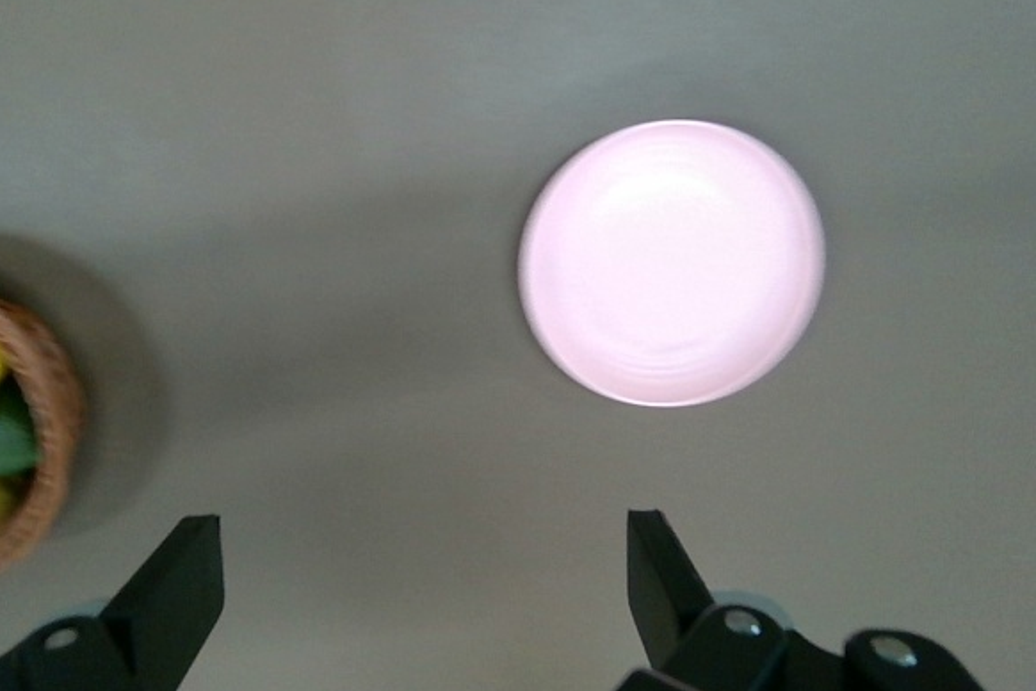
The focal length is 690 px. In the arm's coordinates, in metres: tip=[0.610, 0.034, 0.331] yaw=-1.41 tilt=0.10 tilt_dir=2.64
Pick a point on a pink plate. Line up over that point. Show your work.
Pink plate: pixel (670, 268)
Spot straight below the gripper: (479, 264)
Error right in the picture ≈ 0.133 m
Error up in the picture ≈ -0.001 m
Picture right, in the arm's axes = (cos(yaw), sin(yaw)) = (cos(-1.41), sin(-1.41)) = (0.160, -0.987)
Picture up, in the arm's axes = (-sin(yaw), cos(yaw)) = (0.987, 0.160)
Move = error right × picture right + error up × picture up = 0.133 × (0.160, -0.987) + (-0.001) × (0.987, 0.160) = (0.020, -0.131) m
Goal = tip + move = (0.610, 0.034) + (0.020, -0.131) = (0.630, -0.097) m
Distance to move = √(0.020² + (-0.131)²) = 0.133 m
Lined up before moving (within 0.02 m)? 0.133 ≥ 0.02, so no
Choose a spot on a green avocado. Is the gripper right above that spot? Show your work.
Green avocado: pixel (0, 447)
Spot straight below the gripper: (479, 264)
Error right in the picture ≈ -0.317 m
Error up in the picture ≈ -0.110 m
Picture right, in the arm's axes = (cos(yaw), sin(yaw)) = (cos(-1.41), sin(-1.41)) = (0.160, -0.987)
Picture up, in the arm's axes = (-sin(yaw), cos(yaw)) = (0.987, 0.160)
Move = error right × picture right + error up × picture up = -0.317 × (0.160, -0.987) + (-0.110) × (0.987, 0.160) = (-0.159, 0.295) m
Goal = tip + move = (0.610, 0.034) + (-0.159, 0.295) = (0.451, 0.329) m
Distance to move = √((-0.159)² + 0.295²) = 0.335 m
Lined up (within 0.02 m)? 0.335 ≥ 0.02, so no
